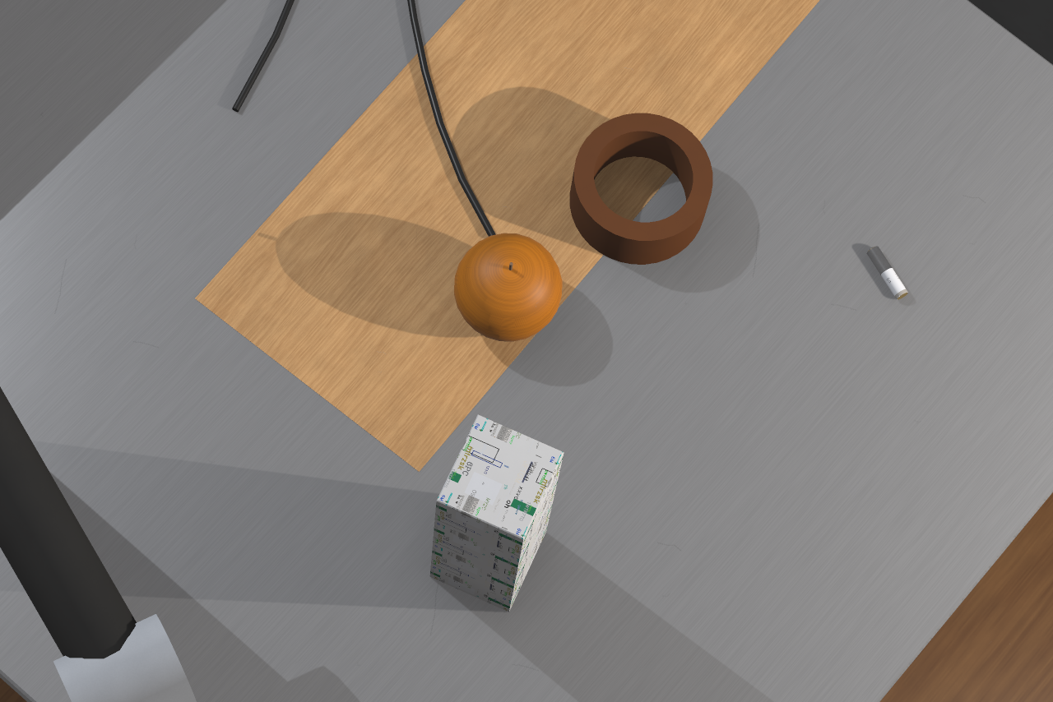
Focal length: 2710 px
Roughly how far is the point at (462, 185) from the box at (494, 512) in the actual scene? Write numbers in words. Thirty-seven centimetres
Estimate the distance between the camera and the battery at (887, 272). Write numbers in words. Two hundred nine centimetres
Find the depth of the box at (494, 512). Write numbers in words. One hundred eighty-one centimetres
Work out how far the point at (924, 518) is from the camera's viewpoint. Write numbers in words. Two hundred three centimetres
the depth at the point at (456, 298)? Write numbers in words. Two hundred three centimetres
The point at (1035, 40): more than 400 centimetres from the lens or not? No
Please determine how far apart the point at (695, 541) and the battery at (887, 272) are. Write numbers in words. Twenty-six centimetres
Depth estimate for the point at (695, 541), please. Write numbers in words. Two hundred two centimetres
